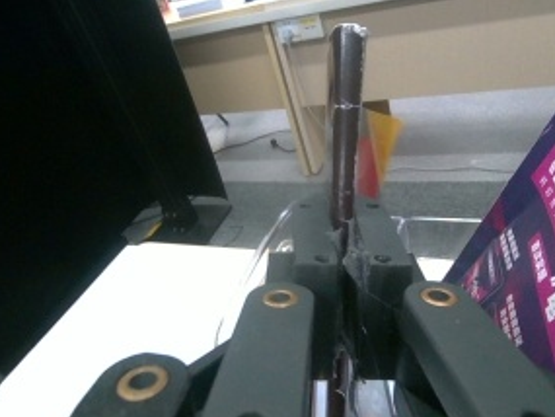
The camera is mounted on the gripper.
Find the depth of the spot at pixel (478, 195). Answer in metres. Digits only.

1.438

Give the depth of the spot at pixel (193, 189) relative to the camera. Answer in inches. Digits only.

64.9

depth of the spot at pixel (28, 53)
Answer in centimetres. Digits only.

126.5

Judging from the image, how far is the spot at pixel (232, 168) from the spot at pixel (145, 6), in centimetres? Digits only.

95.6

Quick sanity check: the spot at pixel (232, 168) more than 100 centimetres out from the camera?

Yes

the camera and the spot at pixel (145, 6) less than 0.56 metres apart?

No

